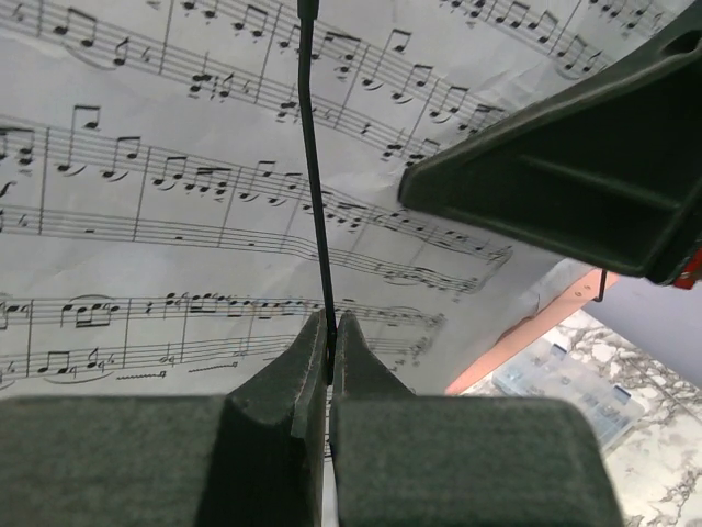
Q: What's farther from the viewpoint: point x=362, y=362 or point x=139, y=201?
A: point x=139, y=201
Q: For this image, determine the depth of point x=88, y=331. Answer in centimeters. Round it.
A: 14
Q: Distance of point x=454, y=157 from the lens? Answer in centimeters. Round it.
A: 12
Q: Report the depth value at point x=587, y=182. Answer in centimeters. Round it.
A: 13
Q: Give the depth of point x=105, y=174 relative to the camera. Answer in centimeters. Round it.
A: 12
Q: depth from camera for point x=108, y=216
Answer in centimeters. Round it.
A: 12
